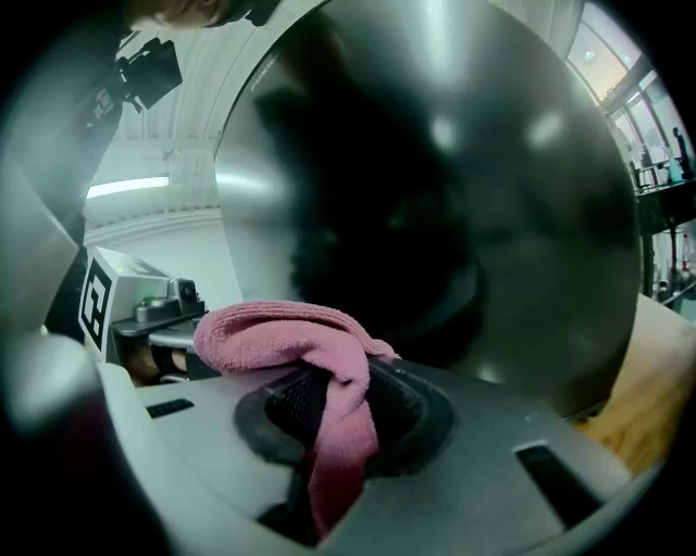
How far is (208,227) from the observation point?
259.4 cm

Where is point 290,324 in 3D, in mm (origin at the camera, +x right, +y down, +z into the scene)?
(-29, 27, 83)

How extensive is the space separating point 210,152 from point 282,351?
256.7cm

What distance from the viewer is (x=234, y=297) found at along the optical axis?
9.000 feet

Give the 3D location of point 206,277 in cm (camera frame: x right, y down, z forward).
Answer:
(-248.0, 6.7, 242.5)

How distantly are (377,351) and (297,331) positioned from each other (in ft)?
0.173

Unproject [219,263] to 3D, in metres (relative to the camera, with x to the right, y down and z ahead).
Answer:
(-2.369, -0.197, 2.656)

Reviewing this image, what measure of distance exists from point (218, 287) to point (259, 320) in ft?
11.023

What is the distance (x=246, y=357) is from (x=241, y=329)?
15 millimetres

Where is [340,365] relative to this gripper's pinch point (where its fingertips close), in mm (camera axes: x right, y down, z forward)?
(5, -3, -24)

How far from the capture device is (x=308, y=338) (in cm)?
8.1

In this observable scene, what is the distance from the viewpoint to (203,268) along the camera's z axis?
242.5 cm

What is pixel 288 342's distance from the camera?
78mm

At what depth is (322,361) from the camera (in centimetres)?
8.3

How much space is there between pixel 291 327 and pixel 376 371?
57 millimetres

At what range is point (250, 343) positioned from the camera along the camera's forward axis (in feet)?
0.236

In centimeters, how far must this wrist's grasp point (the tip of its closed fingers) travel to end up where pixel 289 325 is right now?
4.1

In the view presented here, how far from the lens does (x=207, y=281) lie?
2.429 metres

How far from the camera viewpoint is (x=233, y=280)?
2.795 metres
